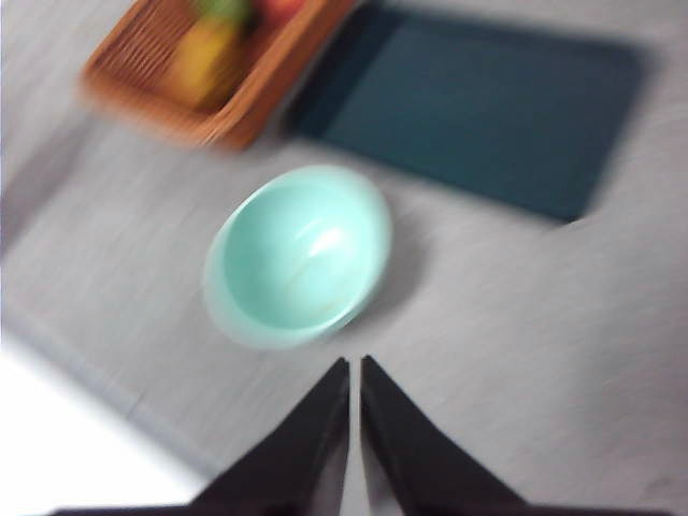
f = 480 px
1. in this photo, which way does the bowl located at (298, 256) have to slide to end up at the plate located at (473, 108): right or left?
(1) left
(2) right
2
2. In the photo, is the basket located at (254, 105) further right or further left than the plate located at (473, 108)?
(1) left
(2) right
1
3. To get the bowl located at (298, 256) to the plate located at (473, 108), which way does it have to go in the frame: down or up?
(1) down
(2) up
2
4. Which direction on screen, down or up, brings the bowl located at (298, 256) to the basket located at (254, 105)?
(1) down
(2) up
2
